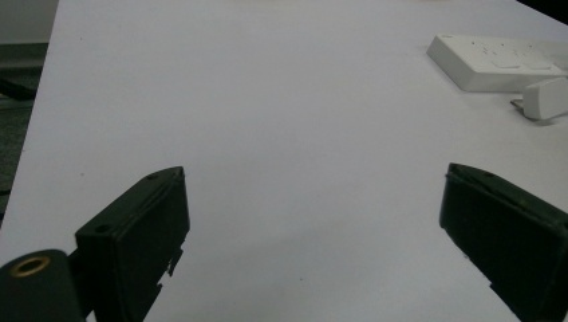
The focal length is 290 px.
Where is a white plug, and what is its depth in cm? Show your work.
Position in the image: (545, 99)
Edge pixels: (543, 81), (549, 118)
Size in the image = √((549 - 543)² + (118 - 81)²) = 37 px
Actual size ≈ 3.9 cm
Distance = focal length × actual size / size in the image = 290 × 3.9 / 37 = 30.6 cm
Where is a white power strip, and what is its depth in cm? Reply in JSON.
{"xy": [500, 61], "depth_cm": 32.7}
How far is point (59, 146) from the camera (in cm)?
19.8
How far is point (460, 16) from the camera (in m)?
0.487
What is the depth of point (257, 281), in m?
0.155
